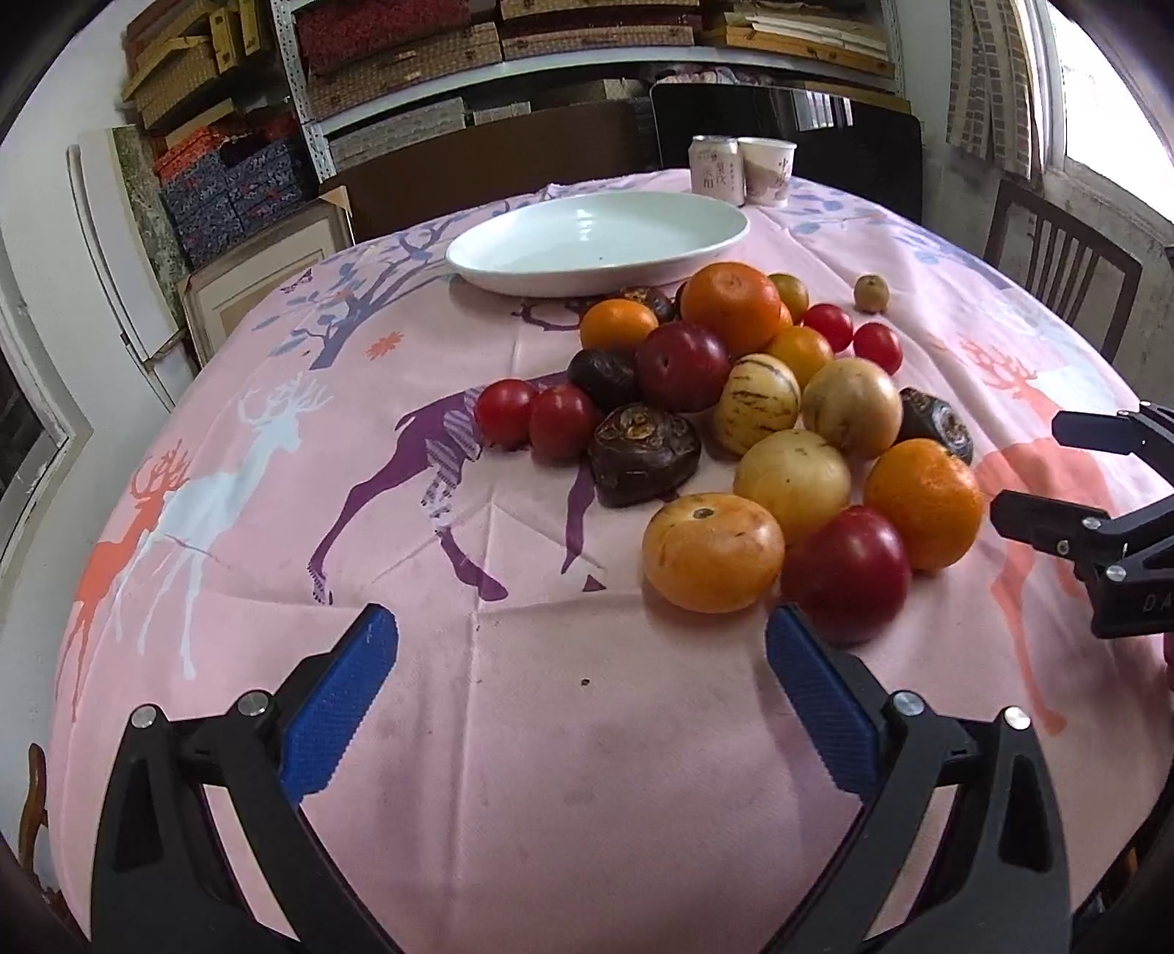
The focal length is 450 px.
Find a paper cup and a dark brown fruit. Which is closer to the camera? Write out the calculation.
Paper cup: at (768, 160), depth ≈ 38.6 cm
Dark brown fruit: at (646, 452), depth ≈ 16.3 cm
Compare the depths: 16.3 < 38.6
Closer to the camera: dark brown fruit
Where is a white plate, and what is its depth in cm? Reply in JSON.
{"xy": [601, 243], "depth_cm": 36.6}
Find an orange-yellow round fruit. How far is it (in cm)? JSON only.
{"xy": [711, 551], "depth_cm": 11.9}
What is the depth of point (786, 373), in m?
0.158
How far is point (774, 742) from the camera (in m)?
0.102
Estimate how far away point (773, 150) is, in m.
0.375
